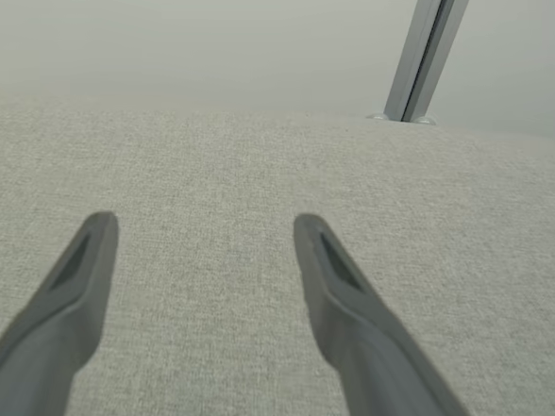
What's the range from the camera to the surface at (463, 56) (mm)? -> 679
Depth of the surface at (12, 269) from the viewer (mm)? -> 207
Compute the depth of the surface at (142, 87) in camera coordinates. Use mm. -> 683
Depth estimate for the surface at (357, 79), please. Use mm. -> 685
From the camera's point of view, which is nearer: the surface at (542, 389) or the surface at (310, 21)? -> surface at (542, 389)
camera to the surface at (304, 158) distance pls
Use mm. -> 325
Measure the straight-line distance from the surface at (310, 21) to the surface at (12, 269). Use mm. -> 541
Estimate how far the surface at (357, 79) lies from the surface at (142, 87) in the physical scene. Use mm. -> 319
